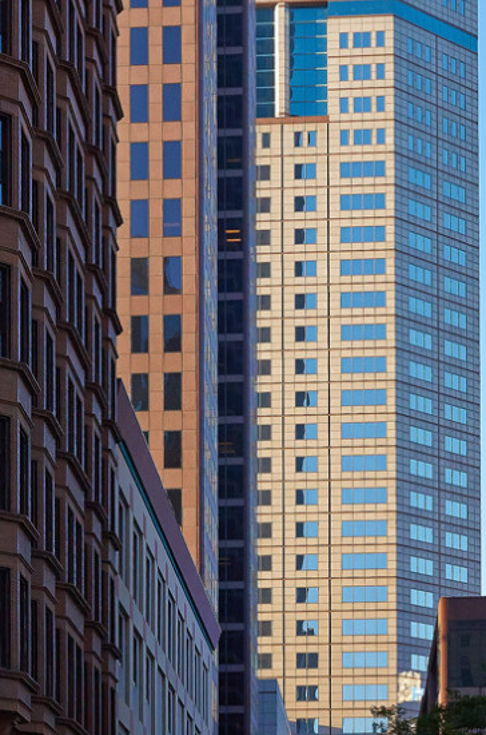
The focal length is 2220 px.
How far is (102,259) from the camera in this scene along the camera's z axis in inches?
3136

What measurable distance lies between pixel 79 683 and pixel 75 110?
17922mm

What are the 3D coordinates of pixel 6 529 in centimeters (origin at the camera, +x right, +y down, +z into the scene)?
(-559, 382, 5258)

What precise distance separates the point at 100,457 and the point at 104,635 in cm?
616

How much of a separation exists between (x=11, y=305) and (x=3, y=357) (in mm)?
1471

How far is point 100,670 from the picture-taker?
7374 cm

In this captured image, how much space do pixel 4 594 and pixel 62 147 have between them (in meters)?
19.1

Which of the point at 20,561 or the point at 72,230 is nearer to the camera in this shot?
the point at 20,561

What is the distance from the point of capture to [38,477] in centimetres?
5886

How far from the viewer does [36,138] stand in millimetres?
60601

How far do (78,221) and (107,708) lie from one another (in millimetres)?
17142

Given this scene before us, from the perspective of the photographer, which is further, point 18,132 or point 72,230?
point 72,230

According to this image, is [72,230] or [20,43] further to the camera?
[72,230]

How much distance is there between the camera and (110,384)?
79.4 metres

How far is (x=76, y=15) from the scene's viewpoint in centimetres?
7160

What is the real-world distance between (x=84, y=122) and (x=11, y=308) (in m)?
20.3

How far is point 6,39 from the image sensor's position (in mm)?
55503

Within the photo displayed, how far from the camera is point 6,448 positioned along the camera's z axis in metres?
53.6

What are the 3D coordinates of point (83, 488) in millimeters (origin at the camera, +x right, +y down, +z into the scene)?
(-5035, 3808, 70320)

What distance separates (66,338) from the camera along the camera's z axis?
65.5 meters

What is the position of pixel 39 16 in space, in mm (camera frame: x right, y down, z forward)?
(-5652, -9728, 61224)
